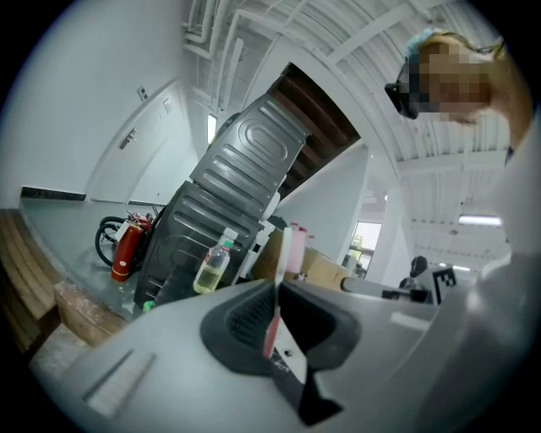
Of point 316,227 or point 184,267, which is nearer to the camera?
point 184,267

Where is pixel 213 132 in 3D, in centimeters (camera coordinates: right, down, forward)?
(-132.9, -190.9, 242.6)

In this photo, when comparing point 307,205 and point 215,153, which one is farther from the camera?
point 307,205

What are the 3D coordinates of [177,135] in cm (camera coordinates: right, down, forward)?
(-199.1, -171.2, 206.0)

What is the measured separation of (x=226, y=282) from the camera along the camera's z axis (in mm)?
689

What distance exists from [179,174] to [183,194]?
366.7 centimetres

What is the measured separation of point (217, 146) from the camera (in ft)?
2.08

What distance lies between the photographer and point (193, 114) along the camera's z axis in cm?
205.5

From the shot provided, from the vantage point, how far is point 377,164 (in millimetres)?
1452

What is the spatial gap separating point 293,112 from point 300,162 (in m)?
0.76

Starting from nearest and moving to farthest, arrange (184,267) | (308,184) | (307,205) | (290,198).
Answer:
(184,267) → (307,205) → (308,184) → (290,198)

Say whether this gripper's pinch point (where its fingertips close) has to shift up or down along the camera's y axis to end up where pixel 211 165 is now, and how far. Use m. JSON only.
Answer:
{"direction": "up", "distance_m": 0.333}

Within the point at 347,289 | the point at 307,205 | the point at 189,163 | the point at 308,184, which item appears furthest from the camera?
the point at 189,163

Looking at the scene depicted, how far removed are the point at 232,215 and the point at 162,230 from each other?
1.266ft

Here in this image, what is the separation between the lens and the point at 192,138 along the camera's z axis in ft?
8.80

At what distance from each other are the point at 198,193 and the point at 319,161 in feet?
5.94

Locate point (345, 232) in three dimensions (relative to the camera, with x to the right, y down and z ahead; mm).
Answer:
(716, 161, 1146)

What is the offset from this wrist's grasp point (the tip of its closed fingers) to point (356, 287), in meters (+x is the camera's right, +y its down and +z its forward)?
(0.117, 0.052, 0.045)

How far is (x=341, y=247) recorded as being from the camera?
3.599 feet

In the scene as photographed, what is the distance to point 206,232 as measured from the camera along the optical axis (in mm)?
642

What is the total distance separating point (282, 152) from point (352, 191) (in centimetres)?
99.3

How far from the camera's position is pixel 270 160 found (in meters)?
0.78

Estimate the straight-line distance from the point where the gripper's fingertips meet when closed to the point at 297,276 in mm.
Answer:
509

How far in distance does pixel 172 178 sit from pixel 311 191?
3534 mm

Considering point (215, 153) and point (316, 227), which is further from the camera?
point (316, 227)

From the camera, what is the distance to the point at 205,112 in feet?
6.70

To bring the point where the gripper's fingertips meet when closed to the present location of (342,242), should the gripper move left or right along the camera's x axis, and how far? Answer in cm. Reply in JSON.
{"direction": "right", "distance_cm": 66.7}
